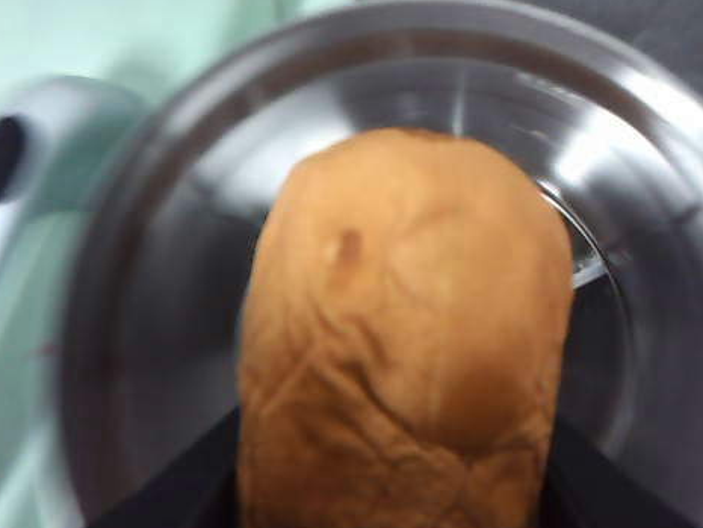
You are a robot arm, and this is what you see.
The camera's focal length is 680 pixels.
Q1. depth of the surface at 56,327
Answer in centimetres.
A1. 14.5 cm

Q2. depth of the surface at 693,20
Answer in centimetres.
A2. 25.7 cm

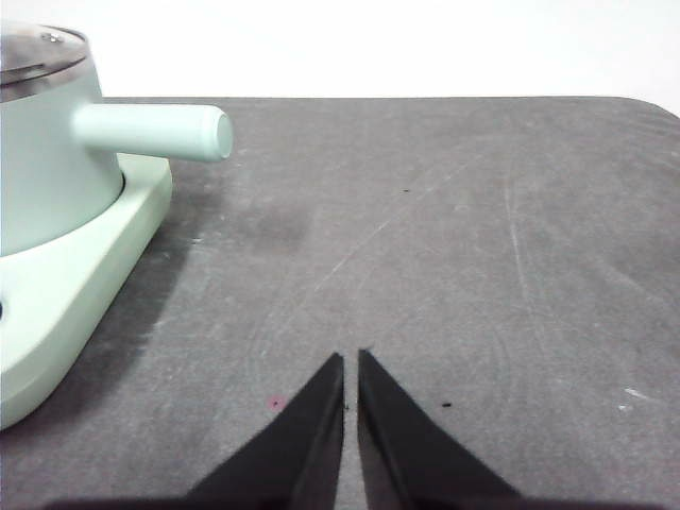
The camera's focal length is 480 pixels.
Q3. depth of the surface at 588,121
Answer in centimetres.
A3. 60.5 cm

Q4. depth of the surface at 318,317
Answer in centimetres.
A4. 30.5 cm

